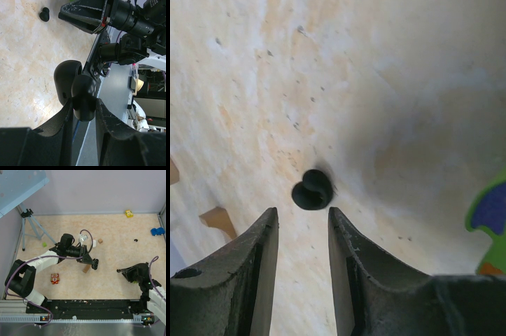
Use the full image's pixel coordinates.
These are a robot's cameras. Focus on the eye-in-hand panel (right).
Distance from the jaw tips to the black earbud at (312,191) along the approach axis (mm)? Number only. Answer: 21
